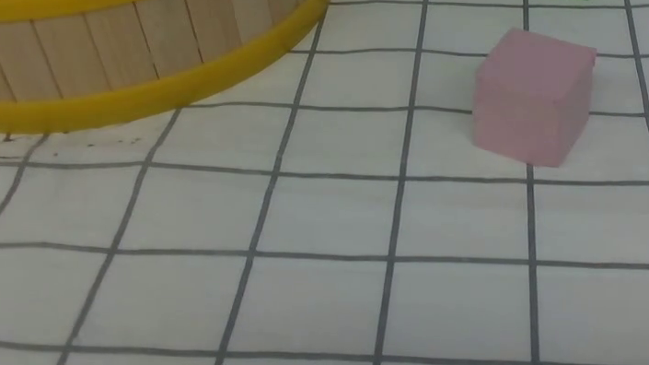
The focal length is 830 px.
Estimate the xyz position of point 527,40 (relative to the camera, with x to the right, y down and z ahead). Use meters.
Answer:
(0.078, -0.055, 0.316)

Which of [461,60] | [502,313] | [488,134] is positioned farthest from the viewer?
[461,60]

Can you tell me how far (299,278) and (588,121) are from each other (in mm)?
135

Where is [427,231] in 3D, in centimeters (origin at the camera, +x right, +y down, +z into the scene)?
(3.7, 1.8, 30.0)

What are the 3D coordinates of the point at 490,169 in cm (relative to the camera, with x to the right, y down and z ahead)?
(6.4, -0.5, 31.9)

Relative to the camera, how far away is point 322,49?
0.389m

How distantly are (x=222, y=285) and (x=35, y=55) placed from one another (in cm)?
11.6

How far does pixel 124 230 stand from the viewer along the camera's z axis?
321 millimetres

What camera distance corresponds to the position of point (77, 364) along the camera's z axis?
0.281 m

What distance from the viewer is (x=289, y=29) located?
1.257ft

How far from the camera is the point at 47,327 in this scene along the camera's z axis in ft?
0.962

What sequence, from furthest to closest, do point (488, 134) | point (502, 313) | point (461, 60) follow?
point (461, 60) → point (488, 134) → point (502, 313)

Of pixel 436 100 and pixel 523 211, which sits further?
pixel 436 100

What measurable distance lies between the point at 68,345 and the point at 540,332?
153 millimetres

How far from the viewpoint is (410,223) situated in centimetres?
30.4

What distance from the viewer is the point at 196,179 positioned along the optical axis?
13.19 inches

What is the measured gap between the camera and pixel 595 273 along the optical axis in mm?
276

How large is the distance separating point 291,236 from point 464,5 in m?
0.161

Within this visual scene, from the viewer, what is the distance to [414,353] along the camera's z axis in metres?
0.265

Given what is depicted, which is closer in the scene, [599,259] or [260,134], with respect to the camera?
[599,259]

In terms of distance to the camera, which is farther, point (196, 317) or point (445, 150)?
point (445, 150)

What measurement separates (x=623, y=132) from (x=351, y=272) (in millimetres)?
126
